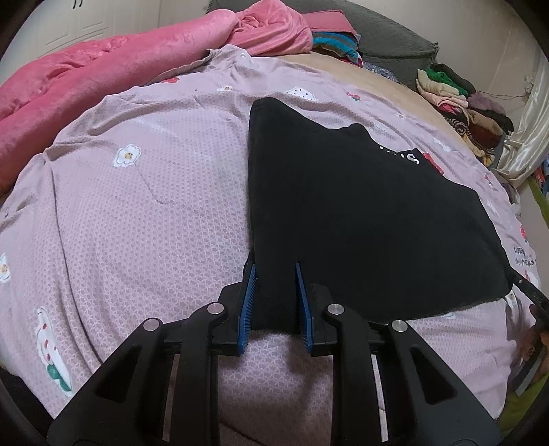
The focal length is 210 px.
**Question:** I want to know how far pixel (392,373) is from the camera.
(A) 8 cm
(B) 5 cm
(C) 3 cm
**Answer:** (B) 5 cm

**Question:** I'd like the distance from the camera to pixel (130,127).
(A) 14 cm
(B) 22 cm
**Answer:** (B) 22 cm

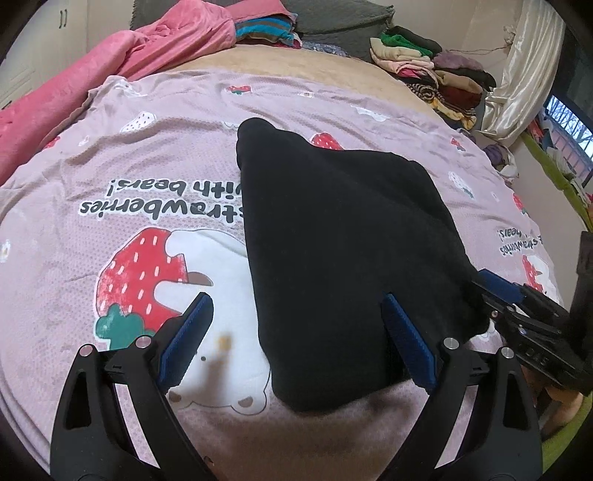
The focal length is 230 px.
**Question:** I want to know how far pixel (277,275) is from the camera.
(A) 13 cm
(B) 23 cm
**Answer:** (A) 13 cm

**Question:** I'd like the distance from the camera to pixel (249,346).
(A) 14 cm
(B) 24 cm
**Answer:** (A) 14 cm

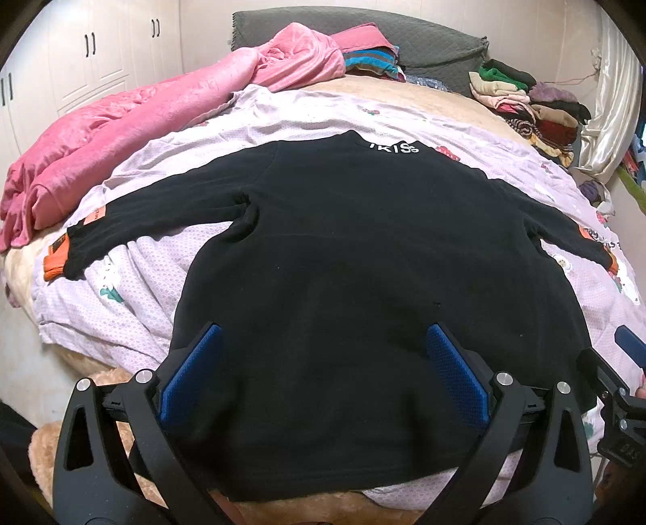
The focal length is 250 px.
**Question:** I want to know how far pixel (374,141) is from the camera.
(A) 42 cm
(B) 92 cm
**Answer:** (A) 42 cm

**Question:** I'd like the distance from the camera to pixel (292,164).
(A) 32 cm
(B) 66 cm
**Answer:** (A) 32 cm

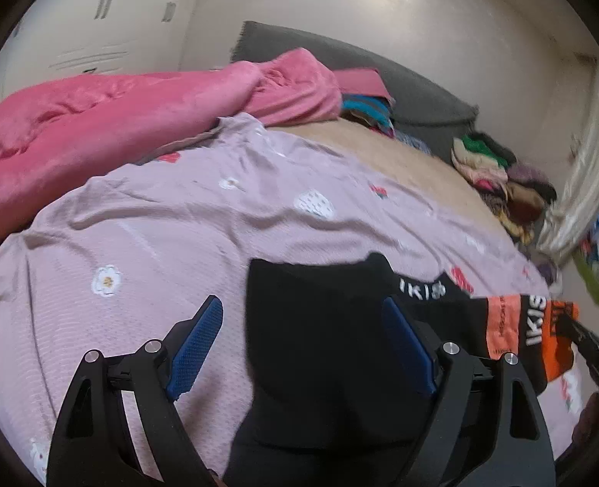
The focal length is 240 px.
**Question:** I want to know how far pixel (374,147) is from the camera.
(A) 99 cm
(B) 49 cm
**Answer:** (A) 99 cm

**Question:** I'd like the distance from the camera to pixel (365,47).
(A) 489 cm
(B) 148 cm
(C) 269 cm
(D) 889 cm
**Answer:** (B) 148 cm

